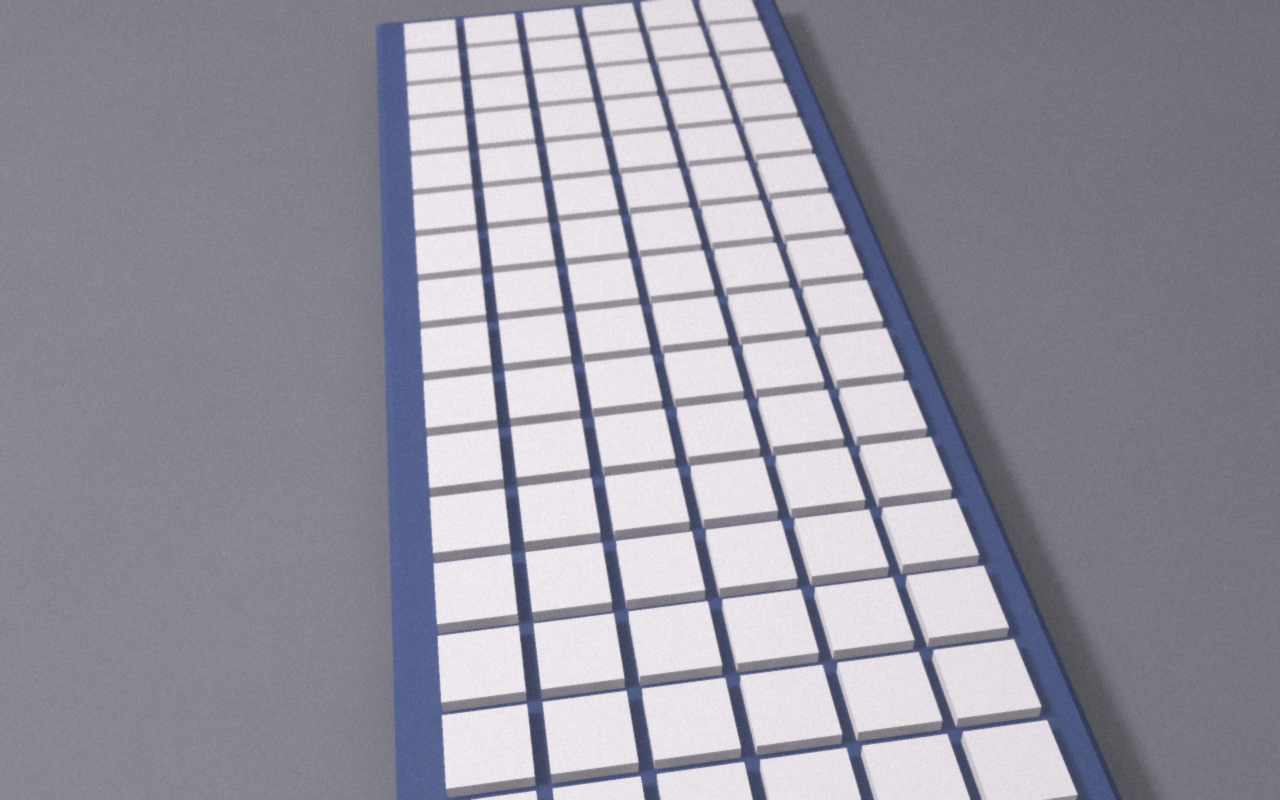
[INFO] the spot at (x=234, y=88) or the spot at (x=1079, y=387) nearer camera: The spot at (x=1079, y=387)
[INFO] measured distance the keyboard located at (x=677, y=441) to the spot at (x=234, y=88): 0.23 metres
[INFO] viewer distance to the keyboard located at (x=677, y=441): 0.34 metres
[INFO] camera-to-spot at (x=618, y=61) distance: 0.46 metres
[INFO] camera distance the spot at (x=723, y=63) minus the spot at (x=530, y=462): 0.12 metres
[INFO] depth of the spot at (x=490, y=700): 0.29 metres
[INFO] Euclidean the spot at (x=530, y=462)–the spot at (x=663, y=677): 0.06 metres
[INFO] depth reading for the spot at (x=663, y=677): 0.29 metres
